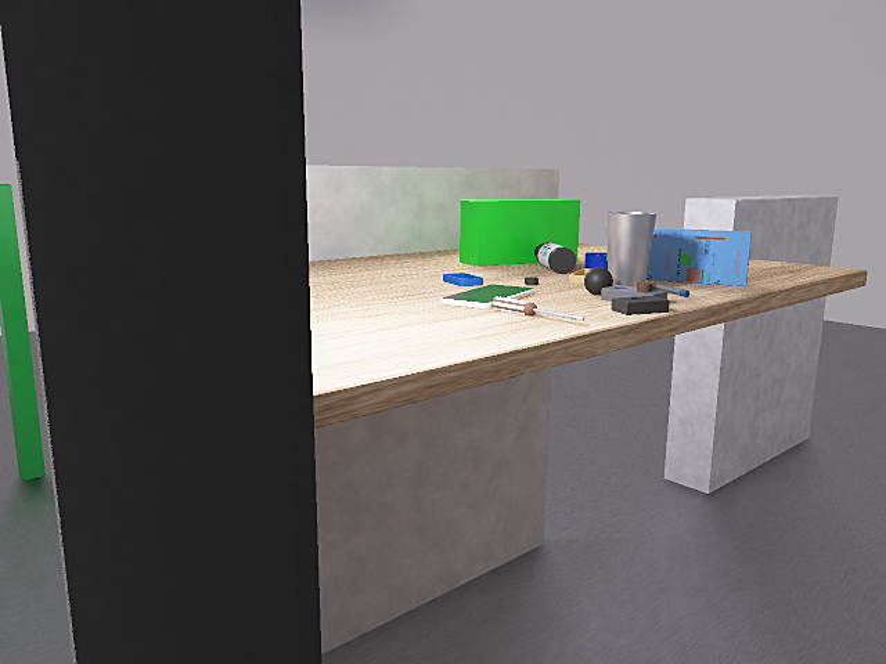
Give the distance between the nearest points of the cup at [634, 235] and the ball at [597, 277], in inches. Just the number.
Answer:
0.8
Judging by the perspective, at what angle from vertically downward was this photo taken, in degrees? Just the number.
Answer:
78
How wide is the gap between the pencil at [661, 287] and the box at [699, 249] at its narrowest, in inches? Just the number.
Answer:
2.8
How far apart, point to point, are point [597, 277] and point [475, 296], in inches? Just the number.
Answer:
7.0
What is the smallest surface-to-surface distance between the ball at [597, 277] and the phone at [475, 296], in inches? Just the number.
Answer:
2.7
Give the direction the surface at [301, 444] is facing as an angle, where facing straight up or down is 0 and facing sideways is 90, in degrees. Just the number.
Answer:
90
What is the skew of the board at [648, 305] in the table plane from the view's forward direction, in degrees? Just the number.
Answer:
70
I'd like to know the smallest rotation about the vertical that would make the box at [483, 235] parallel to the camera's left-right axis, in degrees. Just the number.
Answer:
26
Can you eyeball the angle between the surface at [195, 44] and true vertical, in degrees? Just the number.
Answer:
0
